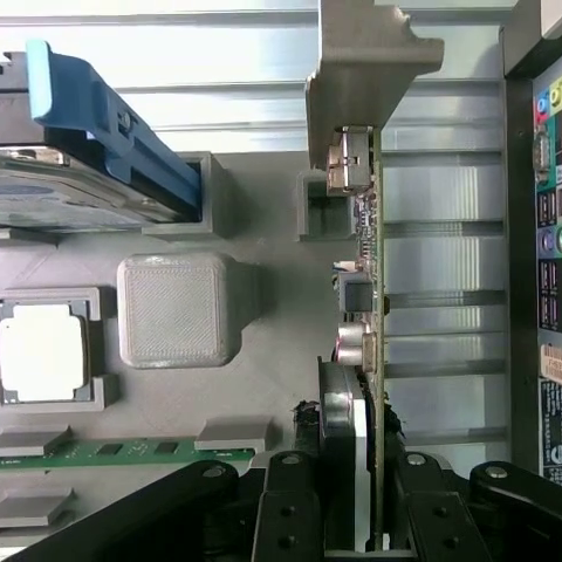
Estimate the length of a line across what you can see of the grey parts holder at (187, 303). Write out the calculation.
Actual span ≈ 2.9 cm
Opposite edges: (186, 252), (189, 366)
Apparent span = √((189 − 186)² + (366 − 252)²) = 114 px
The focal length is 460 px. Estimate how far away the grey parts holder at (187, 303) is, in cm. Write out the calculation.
Distance = focal length × actual span / apparent span = 460 × 2.9 / 114 = 11.7 cm
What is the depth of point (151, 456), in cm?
23.6
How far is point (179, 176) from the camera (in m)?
0.190
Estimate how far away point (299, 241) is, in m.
0.256
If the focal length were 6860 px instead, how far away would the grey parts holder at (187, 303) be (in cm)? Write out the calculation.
Distance = focal length × actual span / apparent span = 6860 × 2.9 / 114 = 174.5 cm
